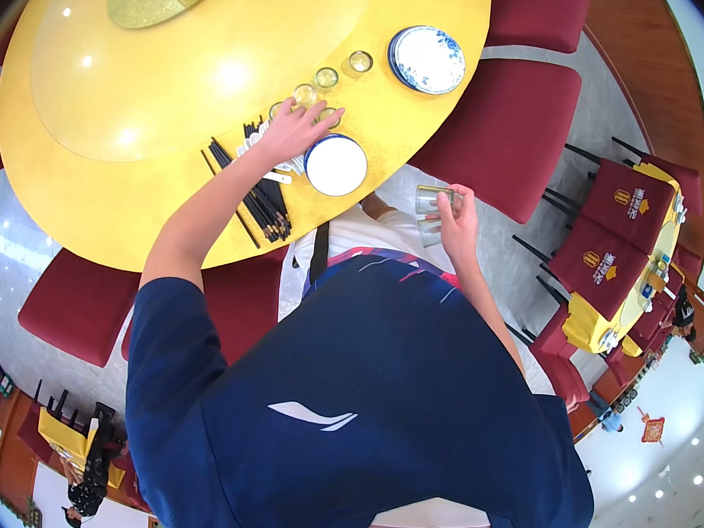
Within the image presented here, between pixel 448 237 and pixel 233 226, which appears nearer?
pixel 448 237

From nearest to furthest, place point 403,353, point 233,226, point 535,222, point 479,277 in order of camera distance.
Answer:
1. point 403,353
2. point 479,277
3. point 233,226
4. point 535,222

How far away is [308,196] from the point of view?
2.024 ft

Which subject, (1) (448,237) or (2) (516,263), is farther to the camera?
(2) (516,263)

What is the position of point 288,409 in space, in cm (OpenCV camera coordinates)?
(-4.4, 9.8, 16.9)

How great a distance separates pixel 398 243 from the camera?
21.95 inches

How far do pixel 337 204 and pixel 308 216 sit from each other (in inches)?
2.79

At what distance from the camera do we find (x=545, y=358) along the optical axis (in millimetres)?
1762

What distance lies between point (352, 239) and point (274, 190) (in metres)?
0.207

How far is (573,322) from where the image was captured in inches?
61.00

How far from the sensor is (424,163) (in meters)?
0.763

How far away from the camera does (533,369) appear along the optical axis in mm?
2957

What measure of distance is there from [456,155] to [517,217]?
212 millimetres

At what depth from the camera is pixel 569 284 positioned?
128.9cm

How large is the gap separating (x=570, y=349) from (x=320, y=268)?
2.771 metres

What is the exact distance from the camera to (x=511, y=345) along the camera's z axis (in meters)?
0.394

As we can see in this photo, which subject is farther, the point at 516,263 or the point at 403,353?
the point at 516,263

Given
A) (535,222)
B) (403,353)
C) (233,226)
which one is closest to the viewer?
(403,353)

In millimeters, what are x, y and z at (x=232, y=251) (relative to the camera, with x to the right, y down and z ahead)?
(-289, -32, 640)

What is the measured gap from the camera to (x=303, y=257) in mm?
603

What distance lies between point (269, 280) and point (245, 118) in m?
0.530

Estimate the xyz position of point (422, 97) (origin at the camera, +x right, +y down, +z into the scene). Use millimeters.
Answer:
(156, -374, 536)

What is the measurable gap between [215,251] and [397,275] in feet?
1.526
